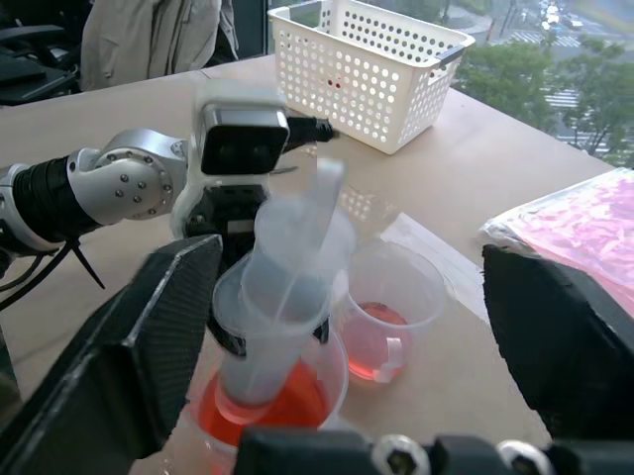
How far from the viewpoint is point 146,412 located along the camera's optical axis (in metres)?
0.066

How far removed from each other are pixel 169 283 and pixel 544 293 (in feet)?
0.235

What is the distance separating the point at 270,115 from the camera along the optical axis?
0.201 metres

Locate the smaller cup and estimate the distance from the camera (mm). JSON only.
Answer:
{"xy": [388, 311], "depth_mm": 338}

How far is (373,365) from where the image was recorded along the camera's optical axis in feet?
0.983

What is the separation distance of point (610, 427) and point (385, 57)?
47.4cm

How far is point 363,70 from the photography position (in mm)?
498

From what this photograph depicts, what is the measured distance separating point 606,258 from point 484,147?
0.728 ft

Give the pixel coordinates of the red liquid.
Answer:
(292, 404)

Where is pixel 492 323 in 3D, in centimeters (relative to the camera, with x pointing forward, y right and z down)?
(9.3, 4.3, 2.1)

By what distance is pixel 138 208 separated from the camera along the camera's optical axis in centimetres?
28.1

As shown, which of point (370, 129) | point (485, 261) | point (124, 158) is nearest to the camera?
point (485, 261)

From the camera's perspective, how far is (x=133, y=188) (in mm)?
269

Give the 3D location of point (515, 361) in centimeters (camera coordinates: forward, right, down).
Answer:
(8.3, 4.3, 2.7)

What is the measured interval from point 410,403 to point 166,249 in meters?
0.265

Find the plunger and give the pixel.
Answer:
(315, 214)

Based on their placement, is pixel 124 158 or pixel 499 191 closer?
pixel 124 158

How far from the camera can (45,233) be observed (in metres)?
0.272

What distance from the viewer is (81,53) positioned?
0.874 metres

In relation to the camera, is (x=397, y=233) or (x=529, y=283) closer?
(x=529, y=283)
